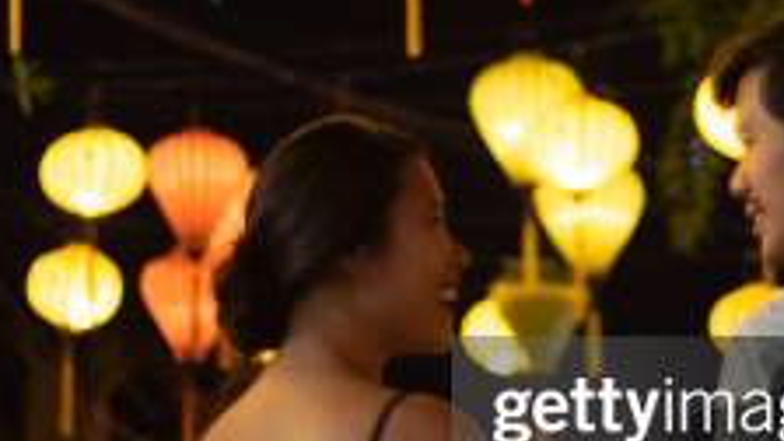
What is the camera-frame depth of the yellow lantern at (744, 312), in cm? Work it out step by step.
Edges: (710, 340), (770, 283)
Actual size parallel to the image plane: about 33.7 cm
Apparent size = sqrt((770 - 710)^2 + (340 - 283)^2) = 83 px
Focal length: about 3220 px
Distance from the camera = focal length * actual size / apparent size = 3220 * 33.7 / 83 = 1307.4 cm
